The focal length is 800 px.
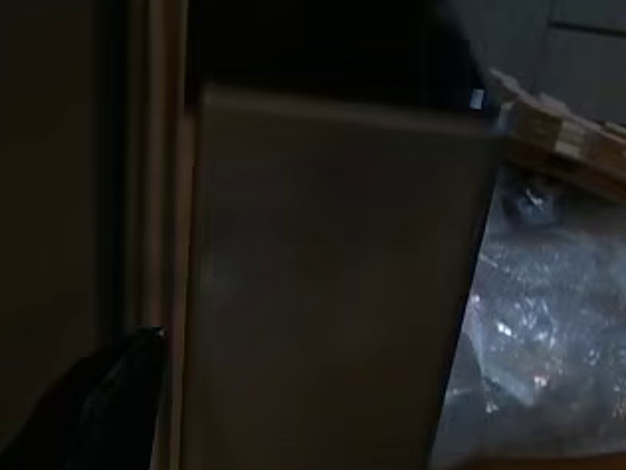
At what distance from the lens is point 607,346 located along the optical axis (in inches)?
34.49

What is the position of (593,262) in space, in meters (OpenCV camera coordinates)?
(0.326, 0.033, 0.916)

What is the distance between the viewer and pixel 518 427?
2.865ft

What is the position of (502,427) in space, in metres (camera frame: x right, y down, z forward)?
(0.208, 0.213, 0.865)

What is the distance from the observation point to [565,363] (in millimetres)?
855

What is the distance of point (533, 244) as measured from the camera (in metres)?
0.925

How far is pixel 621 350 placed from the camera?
2.889 feet

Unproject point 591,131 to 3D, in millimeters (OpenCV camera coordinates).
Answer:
(337, -124, 960)

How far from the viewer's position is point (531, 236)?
93.3 centimetres

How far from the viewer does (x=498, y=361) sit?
0.835 metres

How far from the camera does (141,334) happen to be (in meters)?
0.107

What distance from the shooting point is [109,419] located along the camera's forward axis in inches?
3.41
